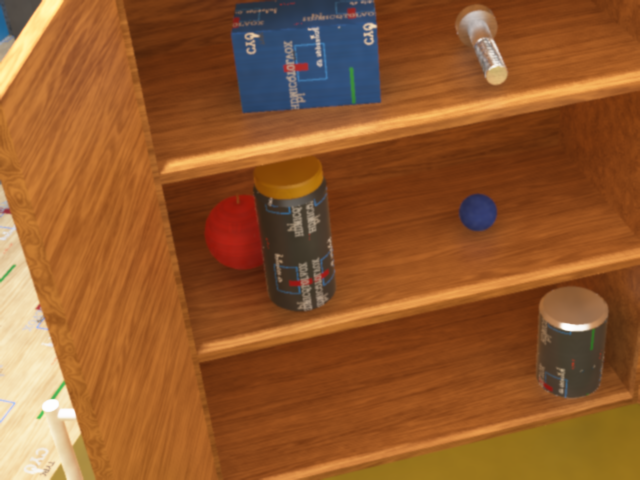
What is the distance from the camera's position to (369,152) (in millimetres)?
1173

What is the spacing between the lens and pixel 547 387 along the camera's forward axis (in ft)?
3.856

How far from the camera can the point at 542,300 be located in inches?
45.19

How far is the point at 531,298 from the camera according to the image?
4.326ft

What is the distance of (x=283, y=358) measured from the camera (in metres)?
1.267

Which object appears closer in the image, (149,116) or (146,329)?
(146,329)

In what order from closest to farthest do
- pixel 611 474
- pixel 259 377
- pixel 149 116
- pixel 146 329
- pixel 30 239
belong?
pixel 30 239
pixel 146 329
pixel 149 116
pixel 611 474
pixel 259 377

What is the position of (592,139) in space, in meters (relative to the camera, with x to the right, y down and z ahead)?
(0.298, -0.110, 1.129)

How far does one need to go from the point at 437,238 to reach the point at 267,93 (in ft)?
0.912

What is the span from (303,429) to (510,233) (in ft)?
1.054

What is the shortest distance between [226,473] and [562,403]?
38.5 centimetres

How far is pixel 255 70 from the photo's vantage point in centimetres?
90.8

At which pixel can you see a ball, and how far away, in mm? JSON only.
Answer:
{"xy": [477, 212], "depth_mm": 1076}

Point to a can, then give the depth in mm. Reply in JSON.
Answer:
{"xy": [571, 342], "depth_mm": 1118}

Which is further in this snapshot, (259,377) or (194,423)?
(259,377)

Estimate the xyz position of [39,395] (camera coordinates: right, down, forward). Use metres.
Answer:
(-0.687, 0.381, 2.530)

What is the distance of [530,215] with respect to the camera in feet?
3.665

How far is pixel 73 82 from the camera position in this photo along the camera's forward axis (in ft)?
2.192

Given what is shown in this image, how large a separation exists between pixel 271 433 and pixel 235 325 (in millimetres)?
209
